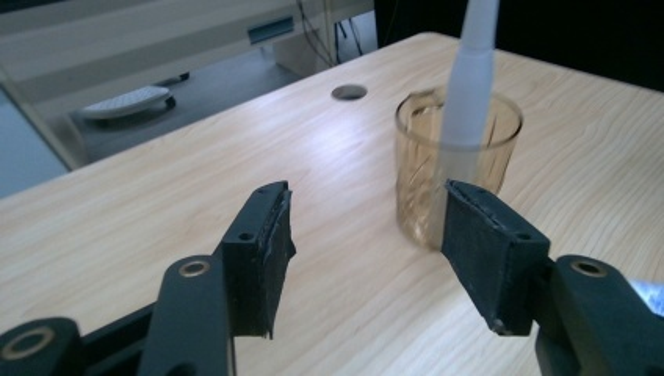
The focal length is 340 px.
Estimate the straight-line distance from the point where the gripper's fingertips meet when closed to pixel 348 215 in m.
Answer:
0.19

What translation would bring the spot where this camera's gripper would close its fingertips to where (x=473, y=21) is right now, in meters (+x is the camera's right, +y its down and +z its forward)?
(0.059, -0.089, 0.051)

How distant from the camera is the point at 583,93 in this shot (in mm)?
409

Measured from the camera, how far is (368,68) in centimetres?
51.9

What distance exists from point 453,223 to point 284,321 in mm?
172

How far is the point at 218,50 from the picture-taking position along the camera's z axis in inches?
51.76

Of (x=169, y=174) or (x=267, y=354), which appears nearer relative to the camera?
(x=267, y=354)

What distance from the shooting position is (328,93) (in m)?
0.47

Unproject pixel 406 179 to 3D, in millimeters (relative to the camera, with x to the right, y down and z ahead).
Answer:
(50, -6, 232)

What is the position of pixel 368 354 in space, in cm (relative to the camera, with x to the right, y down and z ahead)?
(2.3, 10.3, 21.0)

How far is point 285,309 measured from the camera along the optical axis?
9.40 inches

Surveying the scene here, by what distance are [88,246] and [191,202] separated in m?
0.09

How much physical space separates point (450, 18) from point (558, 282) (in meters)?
1.47

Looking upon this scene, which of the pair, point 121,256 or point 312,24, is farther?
point 312,24

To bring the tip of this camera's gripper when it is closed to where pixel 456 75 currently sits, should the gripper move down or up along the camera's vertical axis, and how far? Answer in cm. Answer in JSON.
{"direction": "up", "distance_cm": 6.7}

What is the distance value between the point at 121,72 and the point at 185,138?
38.85 inches

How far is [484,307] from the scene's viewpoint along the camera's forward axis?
0.08 metres

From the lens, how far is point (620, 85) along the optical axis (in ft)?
1.36

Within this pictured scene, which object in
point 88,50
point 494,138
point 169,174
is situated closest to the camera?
point 494,138

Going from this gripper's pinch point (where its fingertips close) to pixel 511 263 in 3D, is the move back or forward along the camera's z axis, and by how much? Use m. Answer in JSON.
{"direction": "back", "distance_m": 0.043}

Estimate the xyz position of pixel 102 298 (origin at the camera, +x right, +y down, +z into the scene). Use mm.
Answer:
(-177, 85, 259)

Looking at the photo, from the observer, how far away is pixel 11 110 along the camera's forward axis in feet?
3.30

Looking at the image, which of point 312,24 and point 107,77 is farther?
point 312,24

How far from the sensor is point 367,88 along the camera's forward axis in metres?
0.47

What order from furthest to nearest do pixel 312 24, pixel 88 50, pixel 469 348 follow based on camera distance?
pixel 312 24
pixel 88 50
pixel 469 348

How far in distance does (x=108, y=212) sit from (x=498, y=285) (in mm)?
364

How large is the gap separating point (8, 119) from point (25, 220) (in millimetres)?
978
